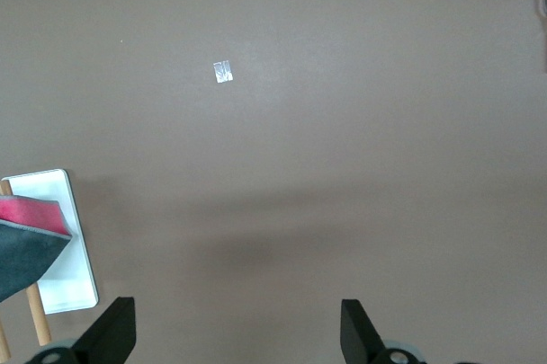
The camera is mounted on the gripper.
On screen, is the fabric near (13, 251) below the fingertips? no
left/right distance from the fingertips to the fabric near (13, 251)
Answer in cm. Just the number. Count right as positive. -31.9
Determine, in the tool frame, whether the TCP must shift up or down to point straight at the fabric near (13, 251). down
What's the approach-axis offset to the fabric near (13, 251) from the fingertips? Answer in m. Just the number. 0.289
